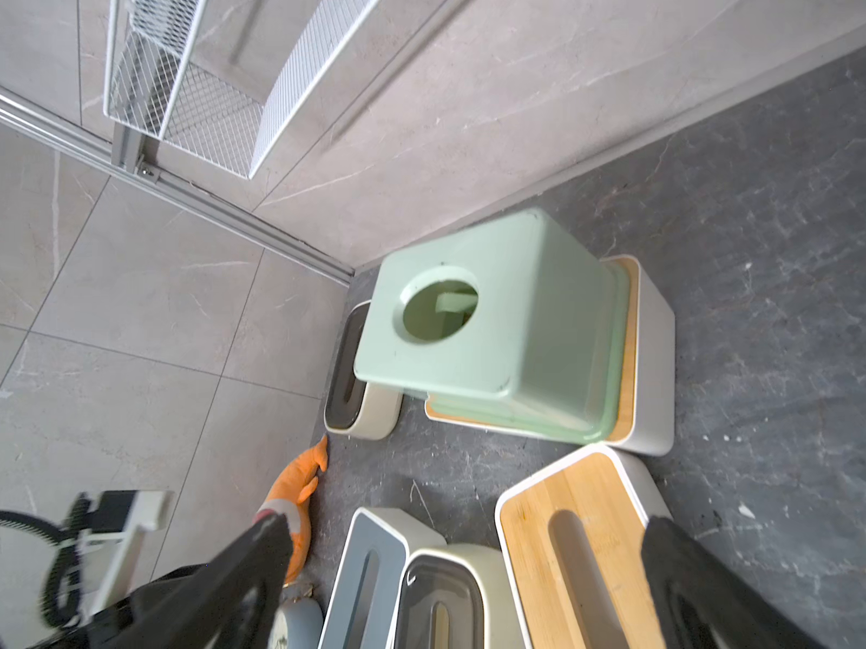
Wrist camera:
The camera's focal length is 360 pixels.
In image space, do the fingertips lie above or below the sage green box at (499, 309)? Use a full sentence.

The fingertips appear below the sage green box at (499, 309) in the picture.

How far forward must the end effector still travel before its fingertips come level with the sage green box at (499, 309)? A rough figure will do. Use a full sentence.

Moving straight along its axis, the tool tip reaches the level of the sage green box after 125 millimetres.

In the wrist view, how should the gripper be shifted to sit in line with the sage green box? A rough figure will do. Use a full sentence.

To face the sage green box head-on, the hand should translate 14 millimetres right and 4 millimetres up.

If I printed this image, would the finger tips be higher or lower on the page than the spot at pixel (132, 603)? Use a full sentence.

The finger tips are higher in the image.

